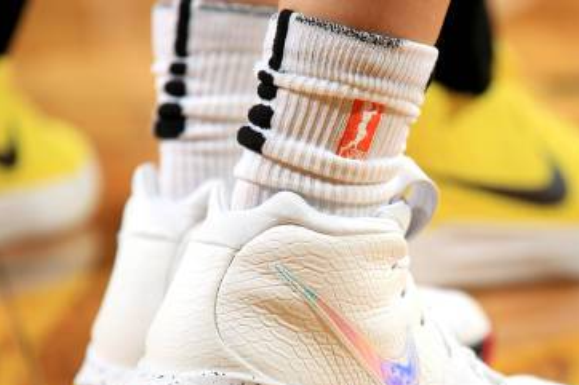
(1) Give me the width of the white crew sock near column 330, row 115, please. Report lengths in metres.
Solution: Roughly 0.09 m.
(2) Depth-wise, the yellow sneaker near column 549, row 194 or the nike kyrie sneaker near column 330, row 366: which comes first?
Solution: The nike kyrie sneaker.
